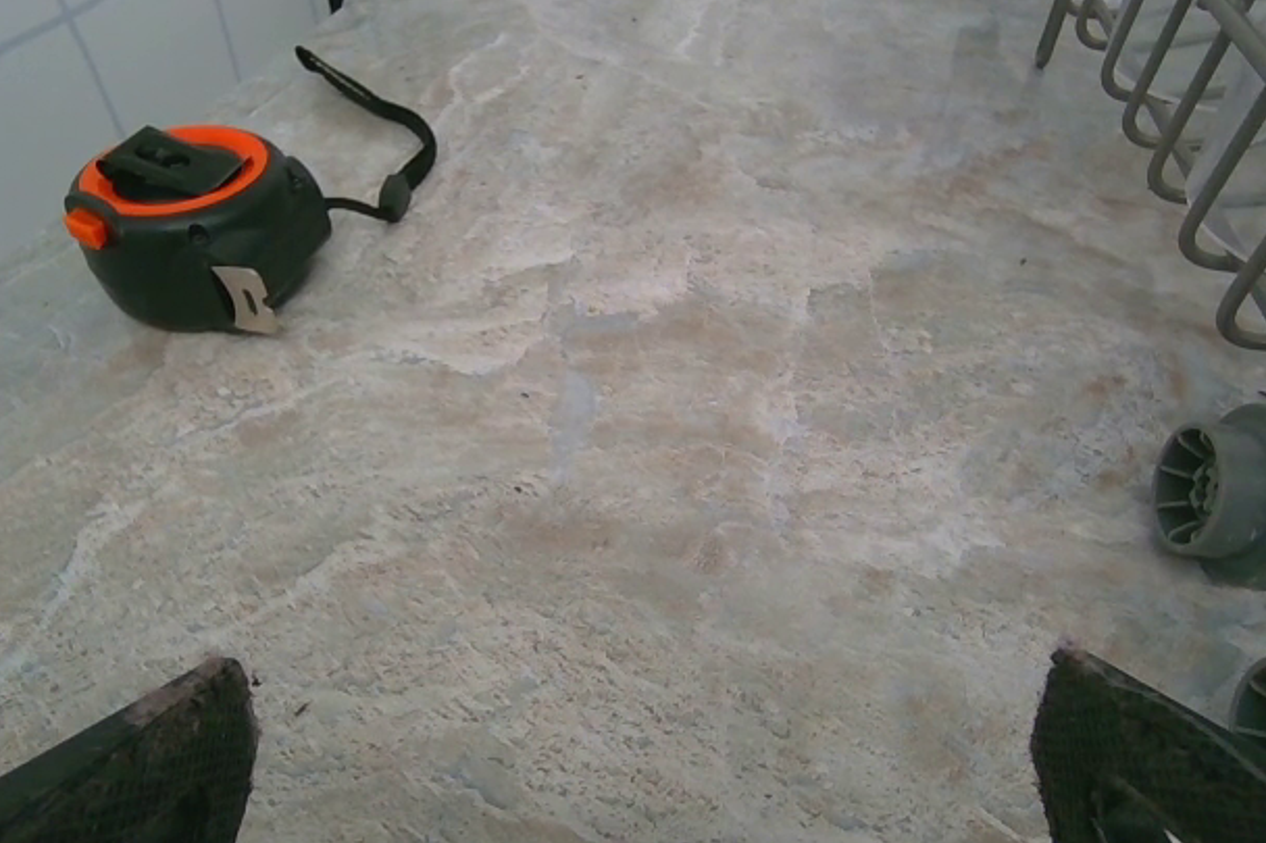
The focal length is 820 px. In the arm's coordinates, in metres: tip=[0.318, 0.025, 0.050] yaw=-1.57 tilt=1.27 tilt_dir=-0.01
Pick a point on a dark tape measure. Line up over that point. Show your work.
Dark tape measure: at (200, 223)
Spot straight below the gripper: (632, 839)
Gap right in the image ~ -0.105 m
Gap up in the image ~ 0.124 m
Image right, in the arm's axes = (cos(yaw), sin(yaw)) = (cos(-1.57), sin(-1.57)) = (0.001, -1.000)
Image up, in the arm's axes = (-sin(yaw), cos(yaw)) = (1.000, 0.001)
Move = gap right * image right + gap up * image up = -0.105 * (0.001, -1.000) + 0.124 * (1.000, 0.001) = (0.124, 0.105) m
New position = tip + move = (0.318, 0.025) + (0.124, 0.105) = (0.442, 0.130) m
Distance to move = sqrt(0.124**2 + 0.105**2) = 0.162 m
Lined up before the move (within 0.02 m)? 0.162 >= 0.02, so no
